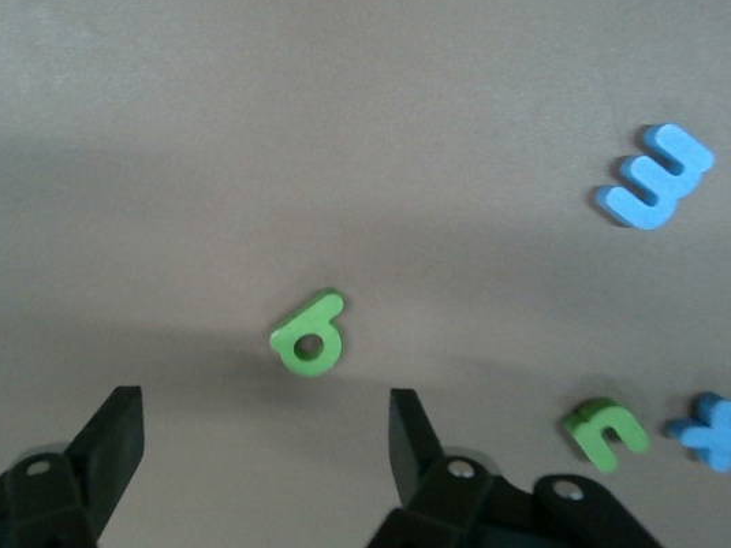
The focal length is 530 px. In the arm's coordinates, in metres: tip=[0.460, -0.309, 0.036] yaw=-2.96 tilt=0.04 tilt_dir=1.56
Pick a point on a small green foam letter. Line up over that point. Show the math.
Small green foam letter: at (313, 320)
Going straight down, the gripper lands at: (273, 370)
Offset right in the image ≈ 0.016 m
Offset up in the image ≈ 0.022 m
Image right, in the arm's axes = (cos(yaw), sin(yaw)) = (cos(-2.96), sin(-2.96)) = (-0.984, -0.181)
Image up, in the arm's axes = (-sin(yaw), cos(yaw)) = (0.181, -0.984)
Move = offset right × image right + offset up × image up = 0.016 × (-0.984, -0.181) + 0.022 × (0.181, -0.984) = (-0.012, -0.025) m
Goal = tip + move = (0.460, -0.309) + (-0.012, -0.025) = (0.448, -0.334) m
Distance to move = √((-0.012)² + (-0.025)²) = 0.028 m
Lined up before the move (within 0.02 m)? 0.028 ≥ 0.02, so no
